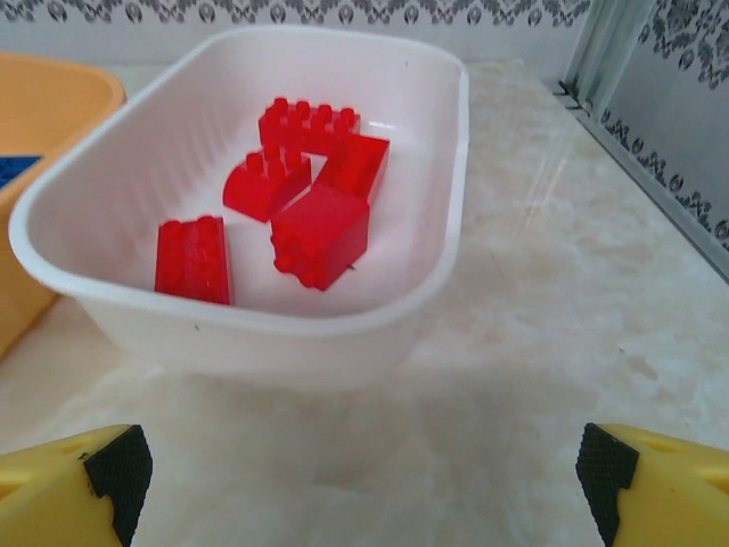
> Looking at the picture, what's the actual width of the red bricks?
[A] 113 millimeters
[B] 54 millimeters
[B] 54 millimeters
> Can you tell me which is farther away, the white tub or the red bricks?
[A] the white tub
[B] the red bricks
[B] the red bricks
